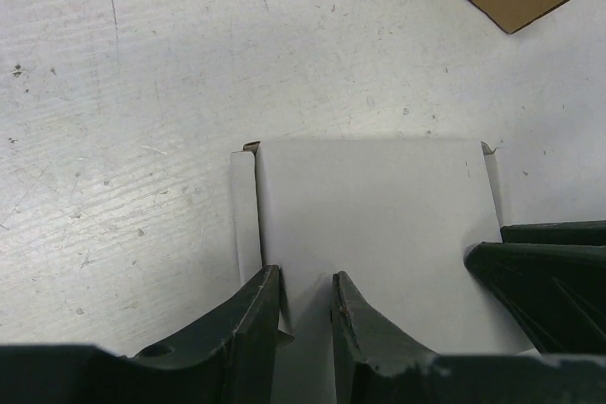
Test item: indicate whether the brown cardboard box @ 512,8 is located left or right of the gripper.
It's right for the brown cardboard box @ 512,8.
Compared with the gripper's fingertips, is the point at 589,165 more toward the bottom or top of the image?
The point at 589,165 is closer to the top edge than the gripper's fingertips.
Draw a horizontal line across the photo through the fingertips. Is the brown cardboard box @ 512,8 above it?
Yes.
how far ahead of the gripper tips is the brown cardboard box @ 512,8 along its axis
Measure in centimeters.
15.4 cm or so.
